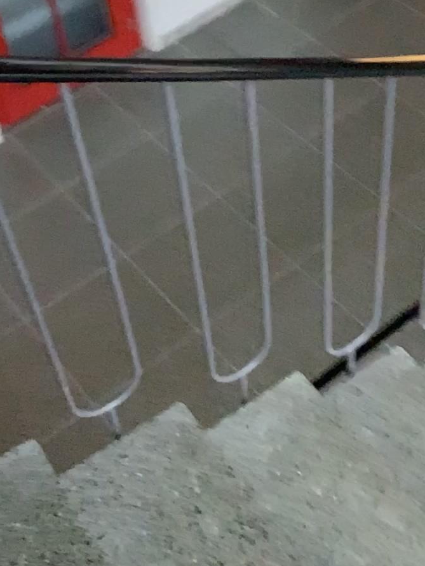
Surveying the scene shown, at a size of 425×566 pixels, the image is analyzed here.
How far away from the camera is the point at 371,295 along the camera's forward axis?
6.90 feet

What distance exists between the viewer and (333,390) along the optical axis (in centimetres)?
226

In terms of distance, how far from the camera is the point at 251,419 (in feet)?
6.91

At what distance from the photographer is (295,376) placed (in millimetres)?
2155

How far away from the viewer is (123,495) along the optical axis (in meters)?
1.89

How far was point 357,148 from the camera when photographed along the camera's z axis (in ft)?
5.91

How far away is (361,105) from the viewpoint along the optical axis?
1.74 meters
